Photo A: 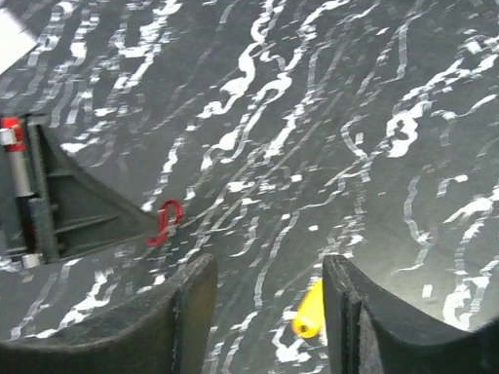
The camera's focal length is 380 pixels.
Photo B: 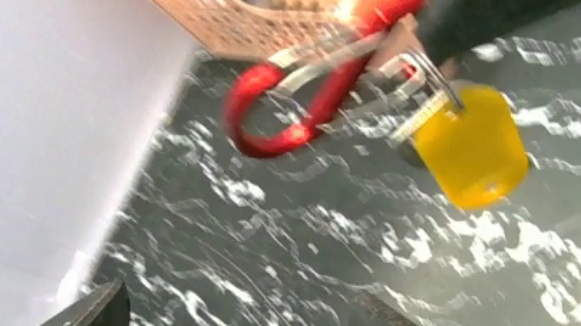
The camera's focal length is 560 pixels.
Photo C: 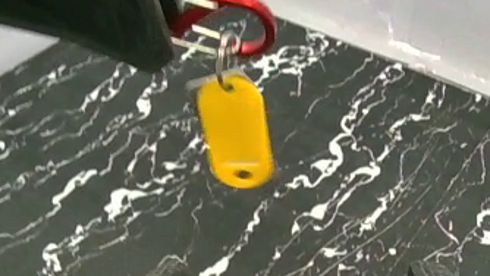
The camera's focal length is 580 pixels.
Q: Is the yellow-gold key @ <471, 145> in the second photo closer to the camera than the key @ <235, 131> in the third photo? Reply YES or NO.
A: YES
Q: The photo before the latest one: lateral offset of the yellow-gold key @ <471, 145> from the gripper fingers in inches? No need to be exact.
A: 2 inches to the right
